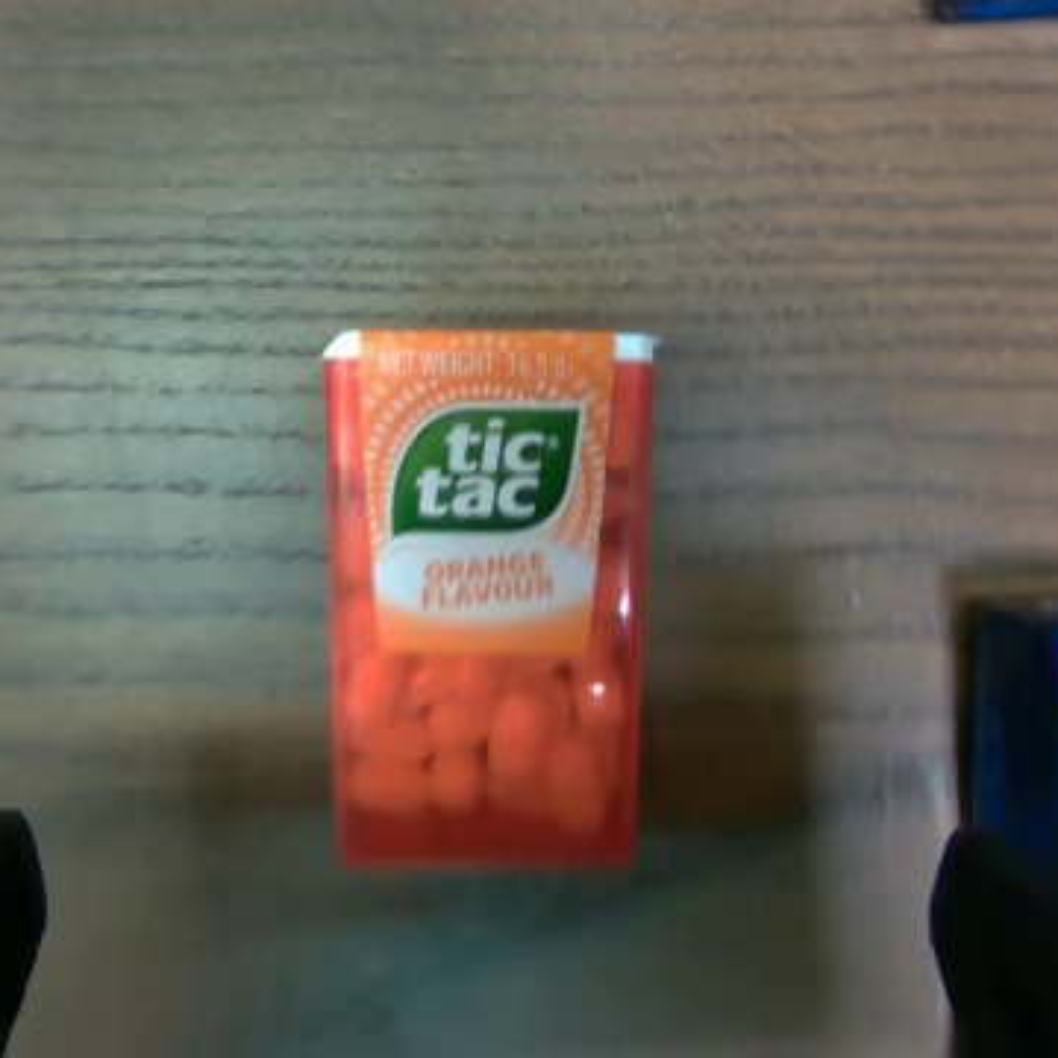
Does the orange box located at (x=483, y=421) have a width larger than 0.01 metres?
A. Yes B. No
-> A
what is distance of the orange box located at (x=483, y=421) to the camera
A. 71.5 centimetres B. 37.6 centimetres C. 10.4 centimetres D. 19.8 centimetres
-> C
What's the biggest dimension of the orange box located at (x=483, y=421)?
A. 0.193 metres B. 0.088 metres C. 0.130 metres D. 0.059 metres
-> D
